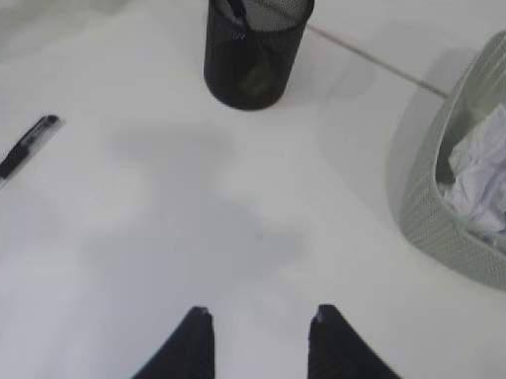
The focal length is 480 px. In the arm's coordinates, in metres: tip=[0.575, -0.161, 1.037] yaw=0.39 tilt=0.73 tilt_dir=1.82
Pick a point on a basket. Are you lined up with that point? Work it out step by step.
Basket: pixel (505, 264)
Going straight down, the gripper lands at: (210, 350)
Error right in the picture ~ 0.205 m
Error up in the picture ~ 0.057 m
Picture right, in the arm's axes = (cos(yaw), sin(yaw)) = (cos(0.39), sin(0.39)) = (0.925, 0.380)
Picture up, in the arm's axes = (-sin(yaw), cos(yaw)) = (-0.380, 0.925)
Move = error right * picture right + error up * picture up = 0.205 * (0.925, 0.380) + 0.057 * (-0.380, 0.925) = (0.168, 0.131) m
New position = tip + move = (0.575, -0.161) + (0.168, 0.131) = (0.743, -0.030) m
Distance to move = sqrt(0.168**2 + 0.131**2) = 0.213 m
Lined up (within 0.02 m)? 0.213 >= 0.02, so no
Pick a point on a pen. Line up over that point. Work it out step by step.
Pen: pixel (31, 142)
Going straight down, the gripper lands at: (210, 350)
Error right in the picture ~ -0.149 m
Error up in the picture ~ 0.167 m
Picture right, in the arm's axes = (cos(yaw), sin(yaw)) = (cos(0.39), sin(0.39)) = (0.925, 0.380)
Picture up, in the arm's axes = (-sin(yaw), cos(yaw)) = (-0.380, 0.925)
Move = error right * picture right + error up * picture up = -0.149 * (0.925, 0.380) + 0.167 * (-0.380, 0.925) = (-0.201, 0.098) m
New position = tip + move = (0.575, -0.161) + (-0.201, 0.098) = (0.374, -0.063) m
Distance to move = sqrt((-0.201)**2 + 0.098**2) = 0.224 m
Lined up to begin with (within 0.02 m)? 0.224 >= 0.02, so no
